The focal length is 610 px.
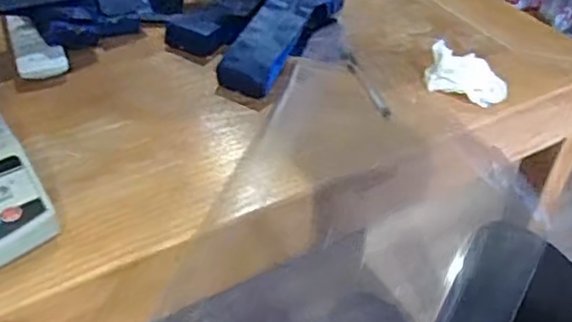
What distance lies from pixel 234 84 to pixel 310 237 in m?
0.190

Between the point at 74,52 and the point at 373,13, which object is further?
the point at 373,13

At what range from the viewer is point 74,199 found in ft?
1.740

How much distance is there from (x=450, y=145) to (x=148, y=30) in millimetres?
389

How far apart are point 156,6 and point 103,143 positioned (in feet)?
1.007

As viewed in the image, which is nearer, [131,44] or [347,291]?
[131,44]

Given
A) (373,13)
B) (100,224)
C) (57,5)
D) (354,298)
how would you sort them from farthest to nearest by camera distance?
(354,298)
(373,13)
(57,5)
(100,224)

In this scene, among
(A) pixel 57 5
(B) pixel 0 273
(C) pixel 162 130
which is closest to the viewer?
(B) pixel 0 273

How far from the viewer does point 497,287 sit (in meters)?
0.373

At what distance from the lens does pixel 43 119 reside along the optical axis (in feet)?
2.007

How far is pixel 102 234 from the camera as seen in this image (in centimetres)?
50.4

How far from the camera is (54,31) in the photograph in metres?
0.677

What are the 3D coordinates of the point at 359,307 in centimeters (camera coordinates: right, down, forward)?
(15.9, 31.8, 133.5)

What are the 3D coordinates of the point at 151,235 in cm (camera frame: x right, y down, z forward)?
(-11.1, 6.2, 50.6)

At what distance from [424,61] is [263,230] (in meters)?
0.325

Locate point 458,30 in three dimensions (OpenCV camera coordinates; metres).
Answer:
(0.227, -0.173, 0.816)

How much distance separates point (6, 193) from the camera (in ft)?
1.548

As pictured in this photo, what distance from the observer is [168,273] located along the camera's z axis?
51.7cm

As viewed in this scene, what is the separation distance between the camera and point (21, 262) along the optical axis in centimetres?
47.1

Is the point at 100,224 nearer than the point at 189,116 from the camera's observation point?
Yes

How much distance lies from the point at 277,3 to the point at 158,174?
0.850 ft

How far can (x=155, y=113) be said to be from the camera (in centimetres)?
63.3

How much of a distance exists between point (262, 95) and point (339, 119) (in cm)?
8.9
